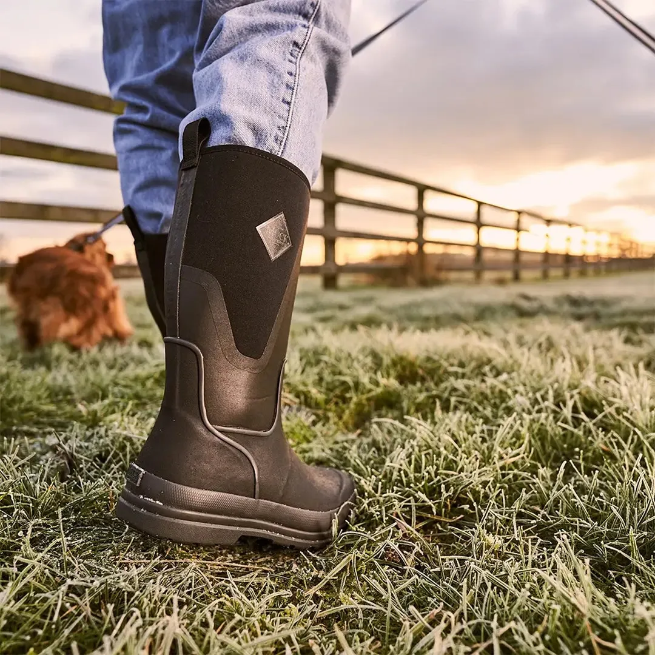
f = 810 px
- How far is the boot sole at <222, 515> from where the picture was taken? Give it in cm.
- ~78.2cm
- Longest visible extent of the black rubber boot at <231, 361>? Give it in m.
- ~0.386m
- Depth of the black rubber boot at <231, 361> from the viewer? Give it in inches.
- ~31.2in
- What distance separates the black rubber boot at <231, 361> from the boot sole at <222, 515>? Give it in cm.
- ~14.8cm
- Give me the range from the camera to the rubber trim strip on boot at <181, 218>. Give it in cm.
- ~79.0cm
